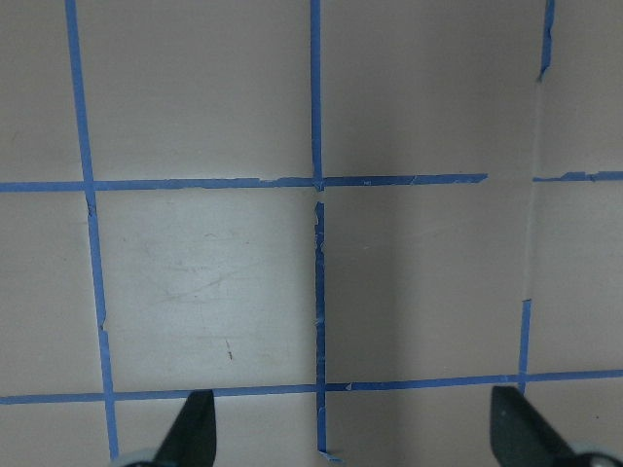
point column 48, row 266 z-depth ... 483mm
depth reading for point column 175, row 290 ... 496mm
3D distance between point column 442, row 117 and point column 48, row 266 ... 451mm
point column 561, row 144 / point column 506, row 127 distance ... 66mm
